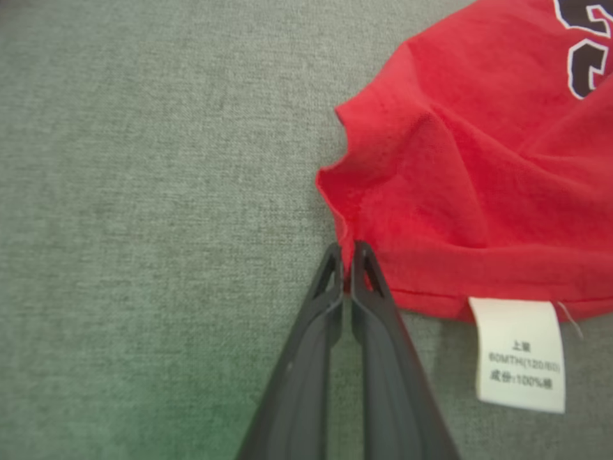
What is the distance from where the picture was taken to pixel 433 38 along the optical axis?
13.3 centimetres

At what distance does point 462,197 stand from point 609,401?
0.082m

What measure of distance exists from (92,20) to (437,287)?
0.183m

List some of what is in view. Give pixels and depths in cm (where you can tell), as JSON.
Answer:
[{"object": "garment", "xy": [508, 192], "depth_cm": 10.7}, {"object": "white care label", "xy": [518, 351]}]

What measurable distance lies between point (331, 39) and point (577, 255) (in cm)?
13.8

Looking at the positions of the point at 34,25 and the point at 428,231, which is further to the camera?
the point at 34,25

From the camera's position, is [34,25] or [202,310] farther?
[34,25]

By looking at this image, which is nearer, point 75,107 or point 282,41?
point 75,107

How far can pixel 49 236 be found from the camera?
96mm

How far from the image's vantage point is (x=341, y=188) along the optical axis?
0.349ft

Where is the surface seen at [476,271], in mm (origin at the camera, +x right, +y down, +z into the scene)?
(56, 14, 99)

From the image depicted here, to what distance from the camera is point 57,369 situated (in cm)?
8.2

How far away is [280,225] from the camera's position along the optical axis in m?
0.101

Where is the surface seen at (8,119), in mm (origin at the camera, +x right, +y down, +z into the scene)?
(-104, -38, 113)

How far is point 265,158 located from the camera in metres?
0.111

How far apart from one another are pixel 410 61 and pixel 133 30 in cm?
12.1

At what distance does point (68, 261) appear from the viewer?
0.094m

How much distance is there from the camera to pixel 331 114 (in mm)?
121
